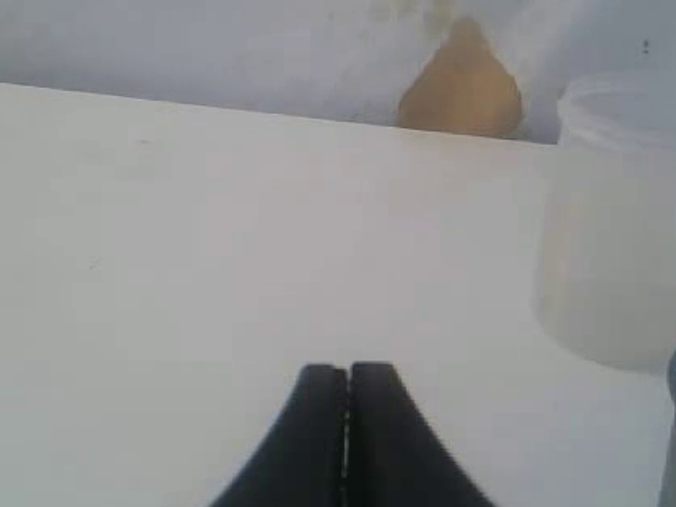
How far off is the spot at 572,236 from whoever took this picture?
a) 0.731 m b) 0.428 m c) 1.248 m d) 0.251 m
b

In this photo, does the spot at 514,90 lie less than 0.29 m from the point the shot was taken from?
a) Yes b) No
b

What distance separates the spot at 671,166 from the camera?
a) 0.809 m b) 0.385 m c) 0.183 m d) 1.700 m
b

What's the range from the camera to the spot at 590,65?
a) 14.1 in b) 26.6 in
b

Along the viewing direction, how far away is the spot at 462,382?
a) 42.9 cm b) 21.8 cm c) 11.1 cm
a

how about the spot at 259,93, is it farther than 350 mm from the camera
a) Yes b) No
a

